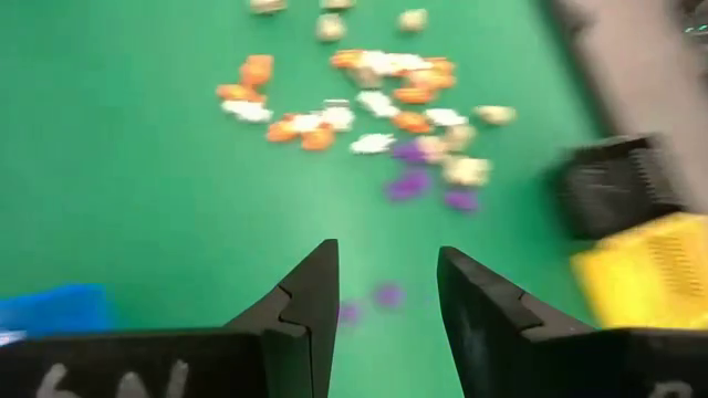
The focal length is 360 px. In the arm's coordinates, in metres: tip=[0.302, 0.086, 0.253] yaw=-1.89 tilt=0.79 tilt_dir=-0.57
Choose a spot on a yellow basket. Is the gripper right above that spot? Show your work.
Yellow basket: at (643, 272)
Where the gripper would land: (304, 319)
Error right in the picture ≈ 0.381 m
Error up in the picture ≈ 0.054 m
Picture right, in the arm's axes = (cos(yaw), sin(yaw)) = (cos(-1.89), sin(-1.89)) = (-0.314, -0.949)
Picture up, in the arm's axes = (-sin(yaw), cos(yaw)) = (0.949, -0.314)
Move = error right × picture right + error up × picture up = 0.381 × (-0.314, -0.949) + 0.054 × (0.949, -0.314) = (-0.068, -0.379) m
Goal = tip + move = (0.302, 0.086) + (-0.068, -0.379) = (0.234, -0.293) m
Distance to move = √((-0.068)² + (-0.379)²) = 0.385 m
Lined up (within 0.02 m)? 0.385 ≥ 0.02, so no
